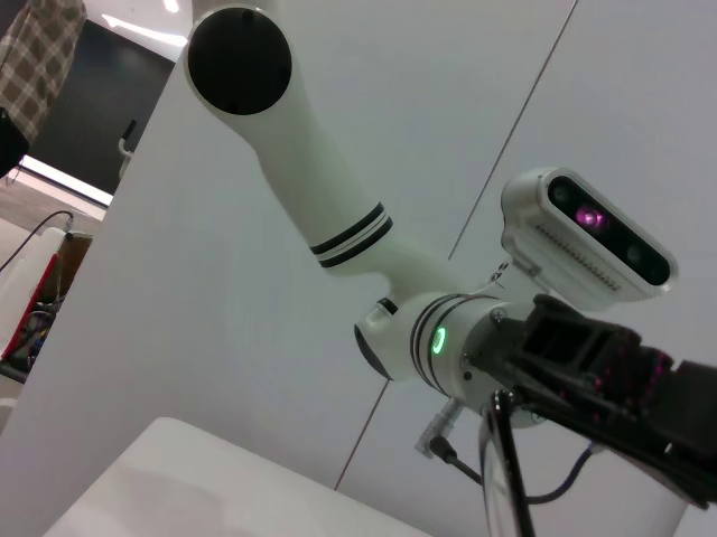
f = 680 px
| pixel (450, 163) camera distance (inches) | 28.9 |
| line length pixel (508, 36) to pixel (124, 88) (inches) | 171.2 |
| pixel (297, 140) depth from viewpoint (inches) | 16.6 |
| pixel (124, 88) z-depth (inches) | 180.2 |
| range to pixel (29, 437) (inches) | 30.3 |
